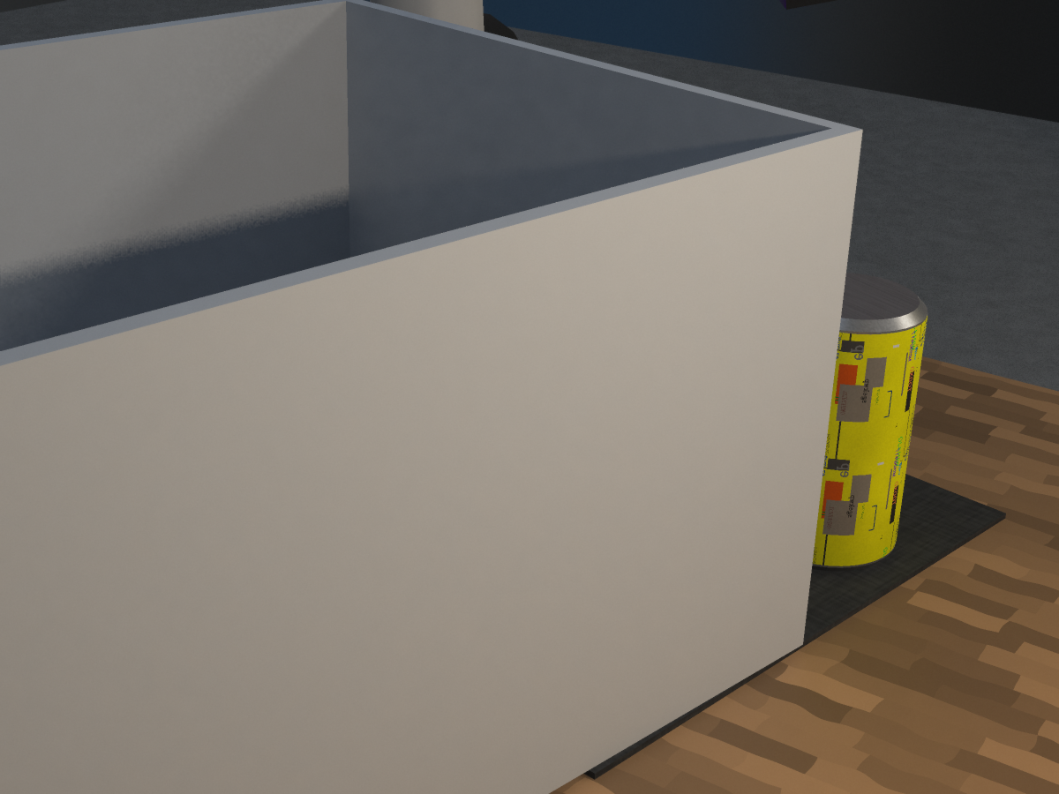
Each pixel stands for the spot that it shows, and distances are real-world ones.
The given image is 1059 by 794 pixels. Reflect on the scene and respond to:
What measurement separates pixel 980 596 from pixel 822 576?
70 mm

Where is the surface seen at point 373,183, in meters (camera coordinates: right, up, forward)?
(-0.076, 0.104, 0.806)

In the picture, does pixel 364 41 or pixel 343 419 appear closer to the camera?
pixel 343 419

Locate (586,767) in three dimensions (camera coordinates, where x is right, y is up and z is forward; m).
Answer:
(0.021, -0.136, 0.607)

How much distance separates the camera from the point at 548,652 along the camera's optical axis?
1.864 ft

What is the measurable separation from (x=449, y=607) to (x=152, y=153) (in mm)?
310

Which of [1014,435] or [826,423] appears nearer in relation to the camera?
[826,423]

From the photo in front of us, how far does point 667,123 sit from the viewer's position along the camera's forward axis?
0.657 metres

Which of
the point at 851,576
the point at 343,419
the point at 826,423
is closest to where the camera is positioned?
the point at 343,419

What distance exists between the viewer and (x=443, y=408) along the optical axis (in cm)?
49.2

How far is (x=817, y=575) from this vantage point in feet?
2.435

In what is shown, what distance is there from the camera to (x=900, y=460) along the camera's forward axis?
73.2 cm

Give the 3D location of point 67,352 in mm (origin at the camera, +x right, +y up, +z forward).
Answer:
(-110, 11, 395)

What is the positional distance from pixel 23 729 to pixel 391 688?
0.128m

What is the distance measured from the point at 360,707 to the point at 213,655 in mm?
66

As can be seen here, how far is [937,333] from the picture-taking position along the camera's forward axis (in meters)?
3.416

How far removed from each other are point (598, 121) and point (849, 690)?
0.831 ft

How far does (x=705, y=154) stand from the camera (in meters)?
0.647

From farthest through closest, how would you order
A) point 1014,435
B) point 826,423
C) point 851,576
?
point 1014,435, point 851,576, point 826,423

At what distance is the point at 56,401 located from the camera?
398 mm

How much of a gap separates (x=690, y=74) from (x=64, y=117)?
4.889m

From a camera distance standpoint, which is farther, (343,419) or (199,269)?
(199,269)

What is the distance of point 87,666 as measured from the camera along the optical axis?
1.411 ft
